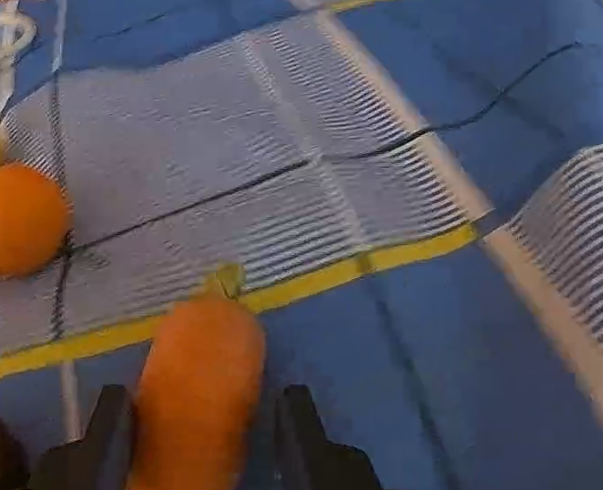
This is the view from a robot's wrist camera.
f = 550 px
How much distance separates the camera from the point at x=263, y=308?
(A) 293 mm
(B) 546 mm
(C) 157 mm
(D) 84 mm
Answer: (C) 157 mm
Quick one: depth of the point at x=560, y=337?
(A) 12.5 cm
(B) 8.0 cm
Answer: (A) 12.5 cm
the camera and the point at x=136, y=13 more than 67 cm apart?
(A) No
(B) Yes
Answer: (A) No
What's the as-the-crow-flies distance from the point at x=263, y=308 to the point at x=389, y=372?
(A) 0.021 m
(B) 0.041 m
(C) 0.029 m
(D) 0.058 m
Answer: (B) 0.041 m
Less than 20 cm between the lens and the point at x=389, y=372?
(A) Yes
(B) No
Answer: (A) Yes
